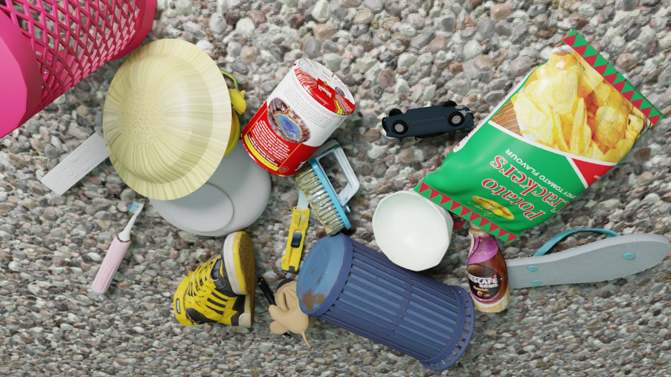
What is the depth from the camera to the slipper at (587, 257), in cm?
76.2
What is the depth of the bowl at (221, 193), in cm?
66.0
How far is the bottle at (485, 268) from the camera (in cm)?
73.5
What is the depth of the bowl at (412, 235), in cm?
68.7
